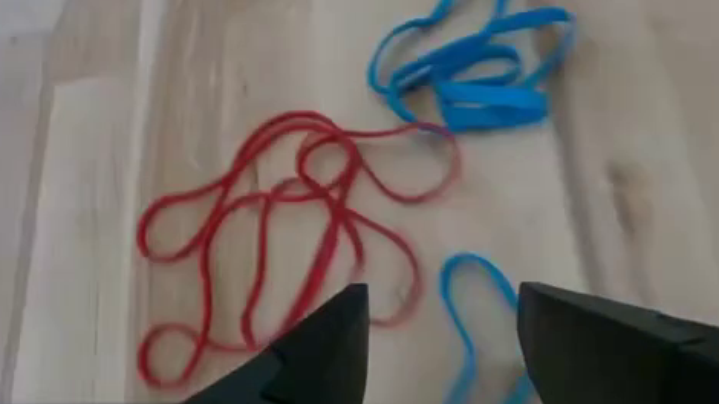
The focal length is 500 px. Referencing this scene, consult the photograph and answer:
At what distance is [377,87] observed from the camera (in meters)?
0.200

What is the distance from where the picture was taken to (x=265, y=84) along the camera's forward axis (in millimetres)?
219

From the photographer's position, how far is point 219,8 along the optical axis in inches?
9.43

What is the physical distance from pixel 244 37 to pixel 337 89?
0.055m

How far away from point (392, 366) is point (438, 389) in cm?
1.7

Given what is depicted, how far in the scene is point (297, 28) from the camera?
22.4 centimetres

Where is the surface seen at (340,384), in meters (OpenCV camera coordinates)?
(-0.003, 0.028, 0.076)

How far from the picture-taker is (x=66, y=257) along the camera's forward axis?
8.45 inches

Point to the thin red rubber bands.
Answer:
(271, 237)

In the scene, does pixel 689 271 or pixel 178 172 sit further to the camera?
pixel 178 172

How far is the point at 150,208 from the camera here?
212 millimetres

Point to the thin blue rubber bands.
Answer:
(473, 63)

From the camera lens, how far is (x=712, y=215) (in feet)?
0.515

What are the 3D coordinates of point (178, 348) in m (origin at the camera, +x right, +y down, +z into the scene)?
(-0.068, 0.055, 0.189)

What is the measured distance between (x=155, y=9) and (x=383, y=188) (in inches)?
5.96

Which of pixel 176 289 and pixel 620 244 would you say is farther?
pixel 176 289

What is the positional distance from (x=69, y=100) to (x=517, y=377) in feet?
0.761

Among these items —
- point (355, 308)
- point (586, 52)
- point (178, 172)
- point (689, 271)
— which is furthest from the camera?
point (178, 172)

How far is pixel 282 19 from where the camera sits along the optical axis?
22.8 centimetres
